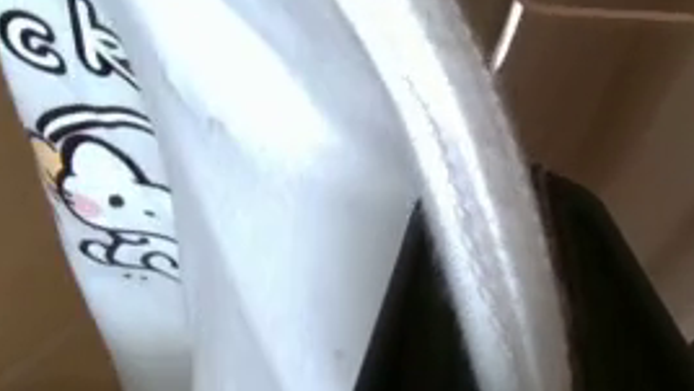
The distance between the lens and the point at (560,91) is 111.4 centimetres.
The z-distance from the camera to the point at (524,94) is 117.9 centimetres.
The range offset of the point at (32,216) beyond the point at (682,268) is 26.2 centimetres.
The camera sees the point at (24,164) at a depth of 143.4 centimetres.
By my estimate, the point at (677,262) is 114.2 centimetres from the camera.
